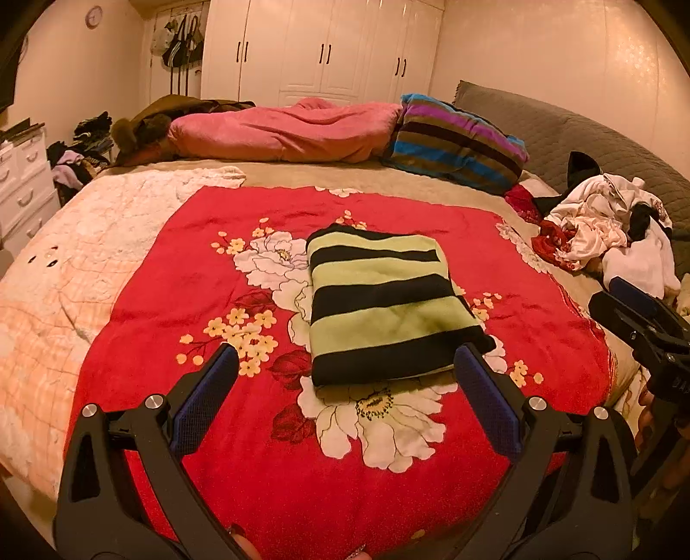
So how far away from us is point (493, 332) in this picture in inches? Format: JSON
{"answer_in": 13.9}
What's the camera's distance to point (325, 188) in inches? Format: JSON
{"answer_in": 25.5}
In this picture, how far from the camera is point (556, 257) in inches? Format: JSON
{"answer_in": 23.1}
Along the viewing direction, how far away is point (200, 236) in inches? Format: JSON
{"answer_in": 17.0}
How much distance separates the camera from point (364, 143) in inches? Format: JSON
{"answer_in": 34.9}
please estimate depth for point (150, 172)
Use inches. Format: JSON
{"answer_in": 27.4}
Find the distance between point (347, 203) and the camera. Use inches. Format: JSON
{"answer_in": 23.7}
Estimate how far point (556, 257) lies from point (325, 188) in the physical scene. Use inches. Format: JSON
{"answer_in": 27.1}
